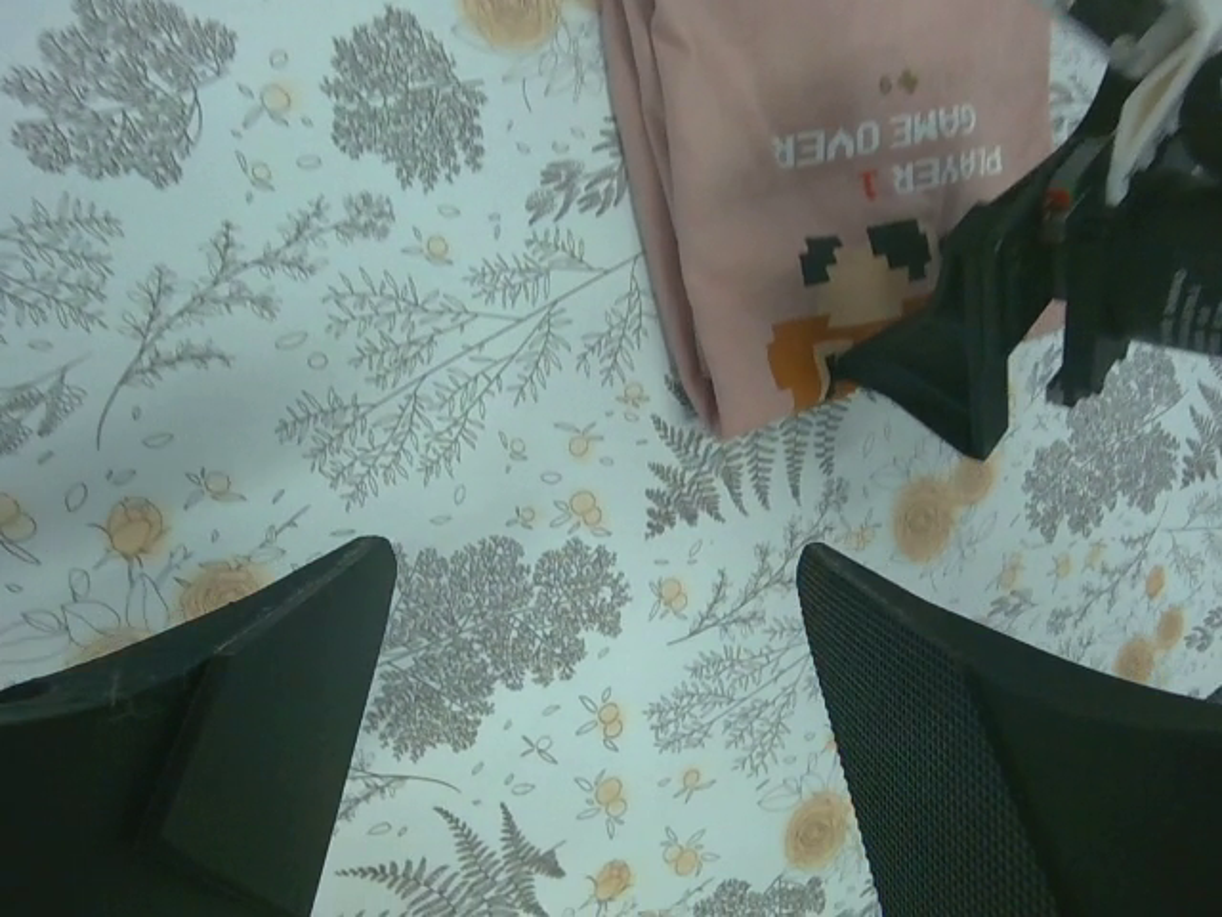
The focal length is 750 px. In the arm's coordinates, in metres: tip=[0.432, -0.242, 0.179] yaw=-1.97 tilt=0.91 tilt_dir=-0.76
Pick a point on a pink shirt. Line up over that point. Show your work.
Pink shirt: pixel (764, 191)
Where the gripper would land: (426, 495)
Error right in the image ~ 0.133 m
Error up in the image ~ 0.125 m
Image right, in the arm's axes = (cos(yaw), sin(yaw)) = (cos(-1.97), sin(-1.97)) = (-0.389, -0.921)
Image up, in the arm's axes = (-sin(yaw), cos(yaw)) = (0.921, -0.389)
Move = error right * image right + error up * image up = 0.133 * (-0.389, -0.921) + 0.125 * (0.921, -0.389) = (0.063, -0.171) m
New position = tip + move = (0.432, -0.242) + (0.063, -0.171) = (0.495, -0.413) m
Distance to move = sqrt(0.063**2 + (-0.171)**2) = 0.182 m
Already lined up (within 0.02 m)? 0.182 >= 0.02, so no
